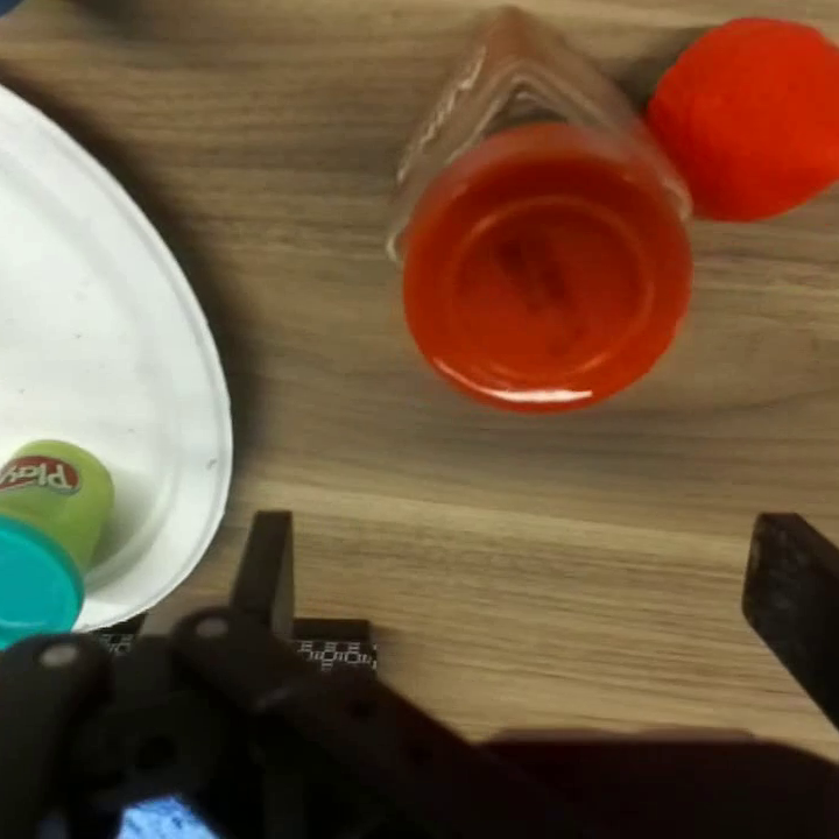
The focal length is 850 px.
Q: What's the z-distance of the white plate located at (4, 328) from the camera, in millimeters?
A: About 269 millimeters
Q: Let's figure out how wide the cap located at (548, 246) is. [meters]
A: About 0.042 meters
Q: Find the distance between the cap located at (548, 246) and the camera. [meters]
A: About 0.124 meters
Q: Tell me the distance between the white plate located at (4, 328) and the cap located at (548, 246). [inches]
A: About 7.9 inches
